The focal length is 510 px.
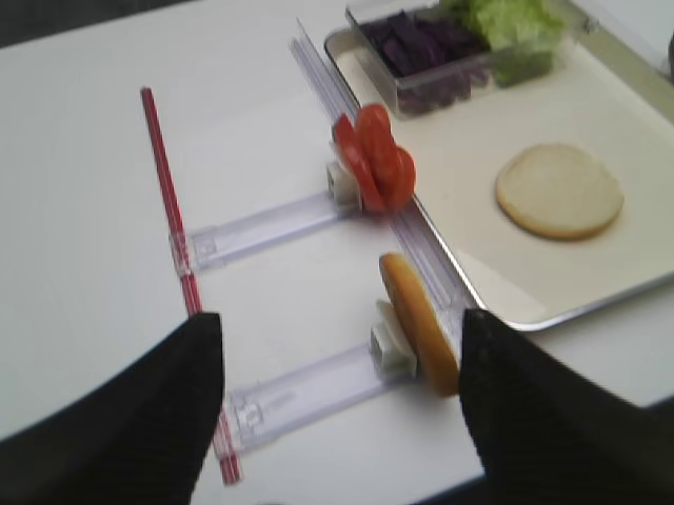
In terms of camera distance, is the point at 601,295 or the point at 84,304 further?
the point at 84,304

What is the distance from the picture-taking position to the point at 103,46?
58.3cm

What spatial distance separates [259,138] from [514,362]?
41.7 cm

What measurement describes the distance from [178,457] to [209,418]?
0.017 metres

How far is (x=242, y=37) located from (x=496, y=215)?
0.347m

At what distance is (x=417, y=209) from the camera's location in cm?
39.4

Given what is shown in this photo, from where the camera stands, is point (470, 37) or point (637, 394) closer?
point (637, 394)

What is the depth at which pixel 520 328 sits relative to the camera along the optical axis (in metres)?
0.332

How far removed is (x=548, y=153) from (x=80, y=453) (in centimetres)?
42.3

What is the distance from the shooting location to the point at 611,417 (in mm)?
72

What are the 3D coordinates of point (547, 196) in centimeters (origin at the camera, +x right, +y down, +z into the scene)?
(15.9, -2.4, 39.5)

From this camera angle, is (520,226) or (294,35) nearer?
(520,226)

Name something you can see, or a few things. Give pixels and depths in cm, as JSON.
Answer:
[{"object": "tomato slices", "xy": [374, 159], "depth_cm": 39.3}]

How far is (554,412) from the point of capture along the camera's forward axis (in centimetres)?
7.4

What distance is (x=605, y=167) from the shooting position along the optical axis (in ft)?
1.345

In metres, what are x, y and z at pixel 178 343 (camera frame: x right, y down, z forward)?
(-0.030, 0.022, 0.099)

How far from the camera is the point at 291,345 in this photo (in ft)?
1.177

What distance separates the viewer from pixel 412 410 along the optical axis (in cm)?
32.7
